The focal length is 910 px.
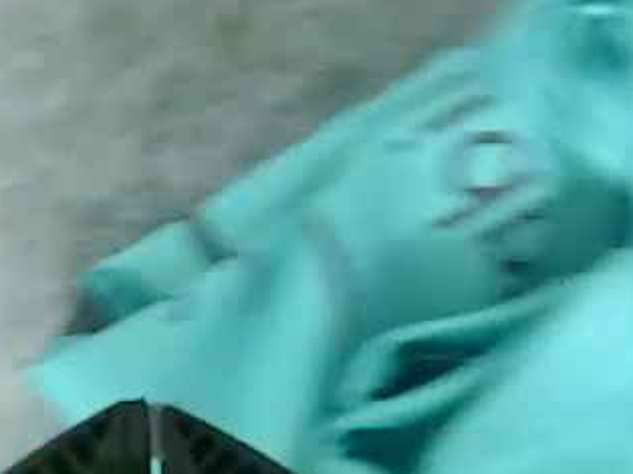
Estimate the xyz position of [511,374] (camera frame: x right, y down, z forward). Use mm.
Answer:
(32, 23, 154)

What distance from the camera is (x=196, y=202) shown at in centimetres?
18.6

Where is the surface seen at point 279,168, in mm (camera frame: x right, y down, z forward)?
(-7, -14, 181)

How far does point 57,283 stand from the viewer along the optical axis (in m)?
0.185

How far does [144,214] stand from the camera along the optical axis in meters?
0.186

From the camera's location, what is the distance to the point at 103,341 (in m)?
0.164

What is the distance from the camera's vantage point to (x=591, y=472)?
0.157 metres

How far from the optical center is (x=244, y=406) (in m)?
0.159

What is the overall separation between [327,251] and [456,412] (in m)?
0.035

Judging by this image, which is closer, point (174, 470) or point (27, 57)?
point (174, 470)

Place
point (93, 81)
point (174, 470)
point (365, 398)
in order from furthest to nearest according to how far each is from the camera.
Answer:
point (93, 81) → point (365, 398) → point (174, 470)

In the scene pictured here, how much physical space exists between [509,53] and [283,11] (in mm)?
44

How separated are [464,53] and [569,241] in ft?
0.133

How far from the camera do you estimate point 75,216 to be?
18.4cm

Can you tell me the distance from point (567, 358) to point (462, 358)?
0.017 meters

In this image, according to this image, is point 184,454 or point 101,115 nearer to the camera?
point 184,454

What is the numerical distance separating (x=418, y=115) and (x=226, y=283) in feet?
0.158

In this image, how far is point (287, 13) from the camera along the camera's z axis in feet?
0.603

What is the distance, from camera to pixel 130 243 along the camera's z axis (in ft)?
0.610

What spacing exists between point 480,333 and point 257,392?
0.040 metres

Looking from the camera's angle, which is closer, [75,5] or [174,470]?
[174,470]

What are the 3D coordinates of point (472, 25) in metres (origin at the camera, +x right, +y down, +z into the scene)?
(0.030, -0.042, 0.188)

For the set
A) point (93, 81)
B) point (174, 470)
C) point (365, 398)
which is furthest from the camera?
point (93, 81)
